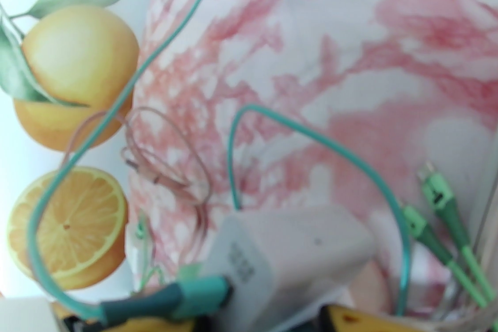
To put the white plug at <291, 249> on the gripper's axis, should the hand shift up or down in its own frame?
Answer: Up.
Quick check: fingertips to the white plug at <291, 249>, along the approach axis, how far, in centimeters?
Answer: 0.8 centimeters.
